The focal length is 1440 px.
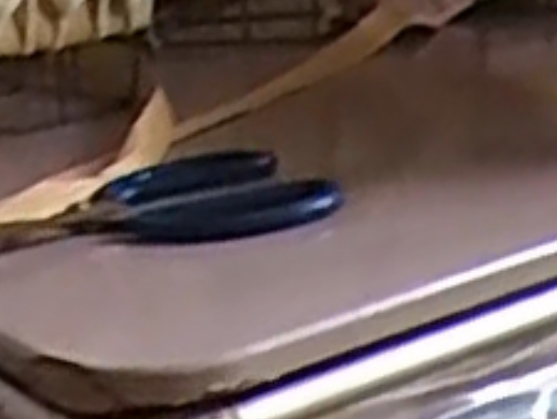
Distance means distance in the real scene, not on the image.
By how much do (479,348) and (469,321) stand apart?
0.039 ft

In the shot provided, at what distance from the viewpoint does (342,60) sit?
1015 mm

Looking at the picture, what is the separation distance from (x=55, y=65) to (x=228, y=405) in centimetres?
46.3

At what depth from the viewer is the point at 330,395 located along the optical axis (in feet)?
1.546

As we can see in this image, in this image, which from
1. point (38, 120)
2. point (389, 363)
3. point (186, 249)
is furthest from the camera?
point (38, 120)

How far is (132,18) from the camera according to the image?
87.0 centimetres

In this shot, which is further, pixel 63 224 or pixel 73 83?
pixel 73 83

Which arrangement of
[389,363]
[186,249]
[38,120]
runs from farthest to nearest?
[38,120], [186,249], [389,363]

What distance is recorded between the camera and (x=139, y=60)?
2.936 ft

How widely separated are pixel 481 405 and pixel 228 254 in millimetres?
125

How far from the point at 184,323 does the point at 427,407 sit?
0.117 metres

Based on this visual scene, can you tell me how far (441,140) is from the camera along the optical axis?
1.073 metres

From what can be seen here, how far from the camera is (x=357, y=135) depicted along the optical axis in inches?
41.04

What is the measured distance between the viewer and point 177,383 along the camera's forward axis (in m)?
0.443

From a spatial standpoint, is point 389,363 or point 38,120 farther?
point 38,120

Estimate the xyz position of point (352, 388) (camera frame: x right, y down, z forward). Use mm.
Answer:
(24, 58, 477)

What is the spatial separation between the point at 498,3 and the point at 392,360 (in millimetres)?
665

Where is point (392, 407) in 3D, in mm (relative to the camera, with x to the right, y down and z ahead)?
(38, 67, 491)

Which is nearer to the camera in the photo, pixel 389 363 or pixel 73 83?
pixel 389 363

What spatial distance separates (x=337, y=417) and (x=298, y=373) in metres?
0.024

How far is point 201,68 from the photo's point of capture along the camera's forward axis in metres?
1.142

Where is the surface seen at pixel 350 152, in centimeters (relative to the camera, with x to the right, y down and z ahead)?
(5.2, -4.1, 104.9)

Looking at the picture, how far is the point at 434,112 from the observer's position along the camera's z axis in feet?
3.497
